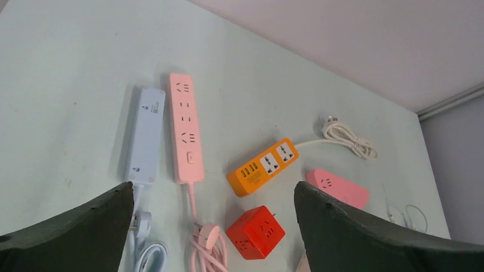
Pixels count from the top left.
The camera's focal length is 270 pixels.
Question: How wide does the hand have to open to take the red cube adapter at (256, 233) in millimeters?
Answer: 77

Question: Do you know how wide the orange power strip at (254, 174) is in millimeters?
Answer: 47

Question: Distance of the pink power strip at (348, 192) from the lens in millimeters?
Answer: 560

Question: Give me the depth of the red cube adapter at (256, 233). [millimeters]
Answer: 413

